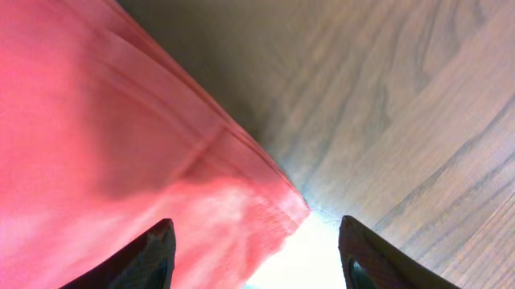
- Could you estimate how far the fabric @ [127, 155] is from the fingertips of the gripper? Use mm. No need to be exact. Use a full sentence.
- Right now, the fabric @ [127, 155] is 77 millimetres from the gripper tips.
